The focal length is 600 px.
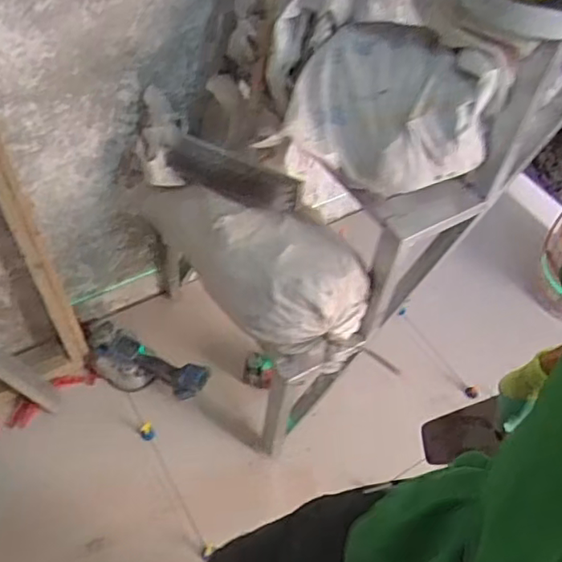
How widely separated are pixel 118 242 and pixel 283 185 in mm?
575

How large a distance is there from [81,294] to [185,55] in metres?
0.667

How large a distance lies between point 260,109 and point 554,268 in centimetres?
91.4

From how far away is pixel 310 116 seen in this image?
0.901m

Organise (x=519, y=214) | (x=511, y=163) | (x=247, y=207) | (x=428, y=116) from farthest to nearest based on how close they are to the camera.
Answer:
(x=519, y=214) > (x=247, y=207) > (x=511, y=163) > (x=428, y=116)

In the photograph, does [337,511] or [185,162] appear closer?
[337,511]

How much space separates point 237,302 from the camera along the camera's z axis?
107.1 cm

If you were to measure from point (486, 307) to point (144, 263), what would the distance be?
4.259ft

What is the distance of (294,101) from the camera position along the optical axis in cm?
91.3

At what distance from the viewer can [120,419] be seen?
1.419 m

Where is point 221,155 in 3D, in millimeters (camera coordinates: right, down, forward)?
(-111, -234, 1122)

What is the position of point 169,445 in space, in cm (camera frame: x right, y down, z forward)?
(-25.7, 38.0, 139.4)

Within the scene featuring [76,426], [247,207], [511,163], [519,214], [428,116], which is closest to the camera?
[428,116]

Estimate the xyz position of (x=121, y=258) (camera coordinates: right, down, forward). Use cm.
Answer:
(-39.7, -5.5, 149.8)

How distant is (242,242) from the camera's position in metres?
1.065

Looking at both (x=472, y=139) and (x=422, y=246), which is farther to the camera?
(x=422, y=246)

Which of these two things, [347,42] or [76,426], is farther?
[76,426]

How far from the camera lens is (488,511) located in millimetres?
369

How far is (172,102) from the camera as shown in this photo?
1.219 meters

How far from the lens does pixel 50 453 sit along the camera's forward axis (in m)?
1.359

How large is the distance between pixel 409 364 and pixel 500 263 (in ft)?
2.772

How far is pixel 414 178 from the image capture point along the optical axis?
90.4 centimetres

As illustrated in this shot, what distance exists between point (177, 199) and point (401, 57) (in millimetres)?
511
